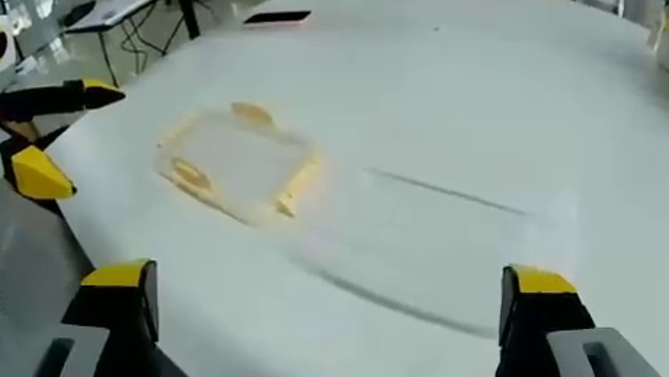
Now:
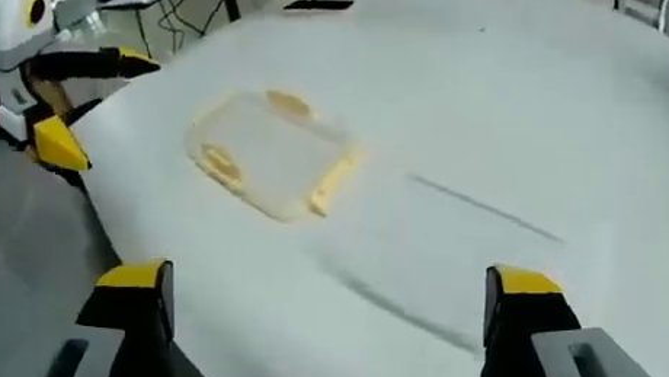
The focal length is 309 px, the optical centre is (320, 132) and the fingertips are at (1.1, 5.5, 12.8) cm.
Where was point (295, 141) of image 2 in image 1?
[260, 150]
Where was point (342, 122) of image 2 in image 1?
[305, 129]
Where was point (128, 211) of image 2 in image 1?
[105, 230]
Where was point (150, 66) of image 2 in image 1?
[115, 94]
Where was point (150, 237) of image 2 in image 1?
[128, 252]
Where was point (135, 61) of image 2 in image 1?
[100, 91]
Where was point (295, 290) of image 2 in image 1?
[272, 290]
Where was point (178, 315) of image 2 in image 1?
[161, 316]
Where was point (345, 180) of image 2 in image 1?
[312, 182]
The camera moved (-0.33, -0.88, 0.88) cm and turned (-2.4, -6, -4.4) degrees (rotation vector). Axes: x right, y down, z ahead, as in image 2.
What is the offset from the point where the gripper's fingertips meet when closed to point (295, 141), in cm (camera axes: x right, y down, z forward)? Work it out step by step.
In image 1: (260, 150)
Lens distortion: small
With the camera's turn undone = (260, 150) rotated by (2.4, 6, 4.4) degrees = (292, 134)
Disparity in y = 134 - 141 = -7 px, too small to triangulate
Estimated depth: about 31.4 cm
Right of the camera = (x - centre x) * depth / focal length = (295 - 320) * 31.4 / 309 = -2.5 cm
Down from the camera = (y - centre y) * depth / focal length = (141 - 132) * 31.4 / 309 = 0.9 cm
Offset = (right, down, depth) - fingertips = (-2.5, 0.9, 31.4) - (1.1, 5.5, 12.8) = (-3.6, -4.6, 18.6) cm
Is that point where the fingertips would close? no
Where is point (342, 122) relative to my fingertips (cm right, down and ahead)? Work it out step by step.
In image 1: (305, 129)
Lens distortion: small
With the camera's turn undone = (305, 129) rotated by (2.4, 6, 4.4) degrees = (338, 116)
Disparity in y = 116 - 122 = -6 px, too small to triangulate
Estimated depth: about 33.0 cm
Right of the camera = (x - centre x) * depth / focal length = (342 - 320) * 33.0 / 309 = 2.3 cm
Down from the camera = (y - centre y) * depth / focal length = (122 - 132) * 33.0 / 309 = -1.1 cm
Offset = (right, down, depth) - fingertips = (2.3, -1.1, 33.0) - (1.1, 5.5, 12.8) = (1.2, -6.6, 20.2) cm
Is that point where the fingertips would close? no
